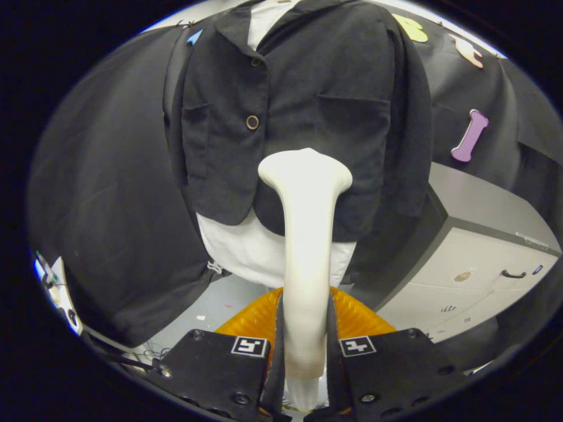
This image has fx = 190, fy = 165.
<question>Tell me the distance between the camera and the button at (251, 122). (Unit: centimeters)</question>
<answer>23.8 centimetres</answer>
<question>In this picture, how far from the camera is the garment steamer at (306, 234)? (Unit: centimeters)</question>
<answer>13.2 centimetres</answer>
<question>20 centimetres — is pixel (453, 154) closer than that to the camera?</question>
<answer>no</answer>
